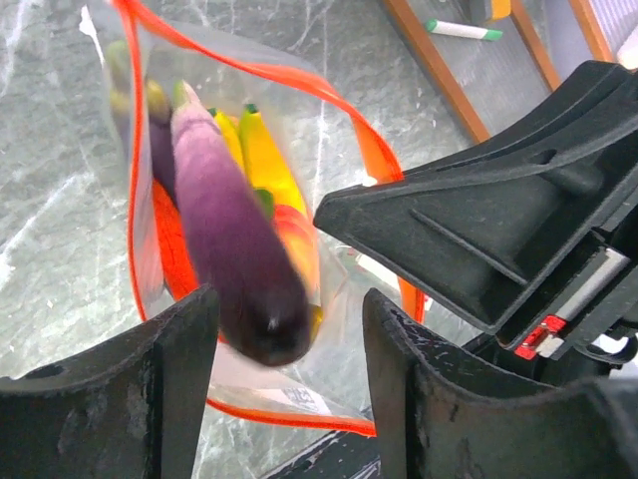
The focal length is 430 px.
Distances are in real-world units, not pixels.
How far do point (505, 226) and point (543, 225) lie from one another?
0.042ft

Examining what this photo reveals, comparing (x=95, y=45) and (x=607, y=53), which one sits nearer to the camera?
(x=95, y=45)

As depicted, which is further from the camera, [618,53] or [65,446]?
[618,53]

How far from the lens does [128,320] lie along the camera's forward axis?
1.123ft

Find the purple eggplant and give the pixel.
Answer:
(230,239)

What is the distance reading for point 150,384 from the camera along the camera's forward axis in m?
0.082

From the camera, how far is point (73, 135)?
1.042 ft

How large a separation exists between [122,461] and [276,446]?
15.16 inches

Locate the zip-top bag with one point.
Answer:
(340, 284)

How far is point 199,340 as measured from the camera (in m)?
0.118

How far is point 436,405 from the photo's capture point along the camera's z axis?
0.207 ft

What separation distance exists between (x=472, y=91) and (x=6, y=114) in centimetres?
48.2

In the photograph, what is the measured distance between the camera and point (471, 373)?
76 mm

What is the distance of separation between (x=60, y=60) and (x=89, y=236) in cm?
13.1

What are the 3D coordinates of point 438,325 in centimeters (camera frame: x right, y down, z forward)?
(14.6, 10.6, 52.9)

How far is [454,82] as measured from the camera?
499 mm

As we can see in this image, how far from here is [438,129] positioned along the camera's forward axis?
517 millimetres

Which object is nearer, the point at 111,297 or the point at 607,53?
the point at 111,297

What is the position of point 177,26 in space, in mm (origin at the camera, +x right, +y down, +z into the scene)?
(-118, -178, 355)
